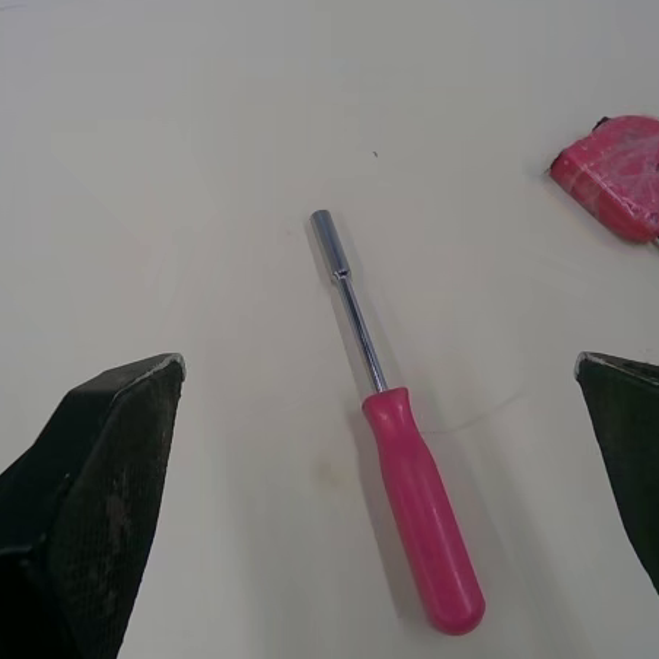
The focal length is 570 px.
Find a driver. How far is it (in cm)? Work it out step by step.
Pixel: (398, 459)
Edge pixels: (322, 210), (463, 634)
Apparent size = sqrt((463 - 322)^2 + (634 - 210)^2) = 447 px
Real size: about 17.8 cm
Depth = focal length * real size / apparent size = 570 * 17.8 / 447 = 22.7 cm
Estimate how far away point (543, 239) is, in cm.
27.0
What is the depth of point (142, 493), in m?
0.08
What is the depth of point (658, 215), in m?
0.26
